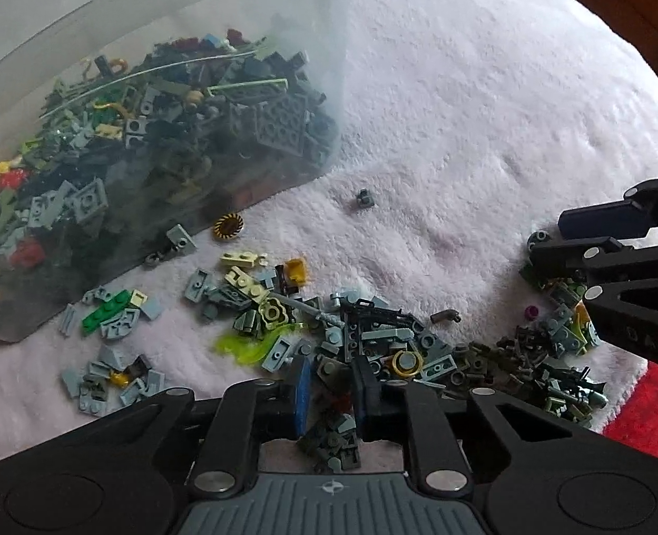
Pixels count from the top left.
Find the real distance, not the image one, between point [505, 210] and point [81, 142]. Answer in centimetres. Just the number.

19.6

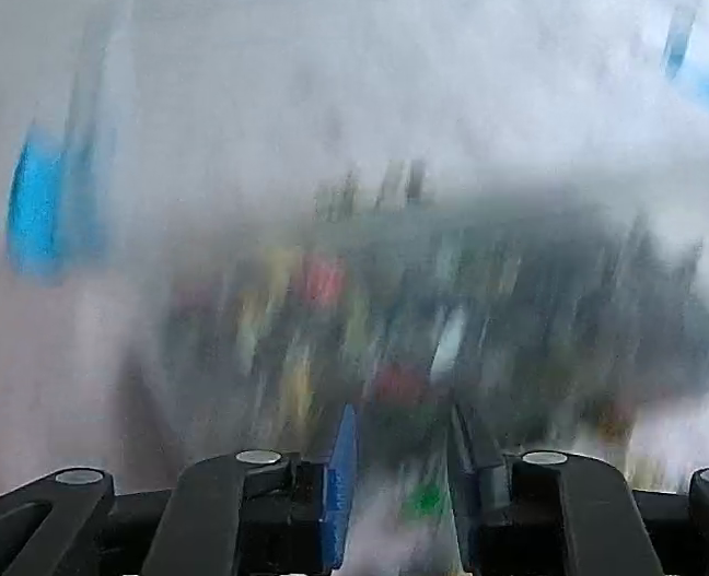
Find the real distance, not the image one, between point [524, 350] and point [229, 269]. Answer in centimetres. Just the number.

11.4

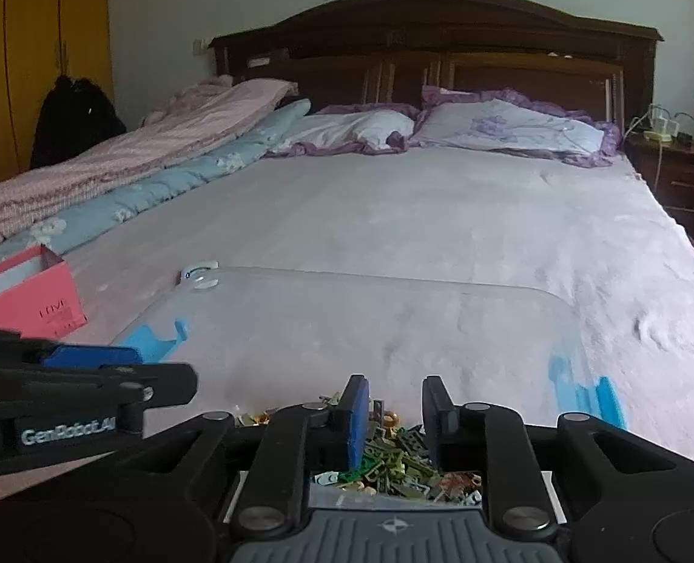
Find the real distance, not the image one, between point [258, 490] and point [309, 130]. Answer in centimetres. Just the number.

170.6

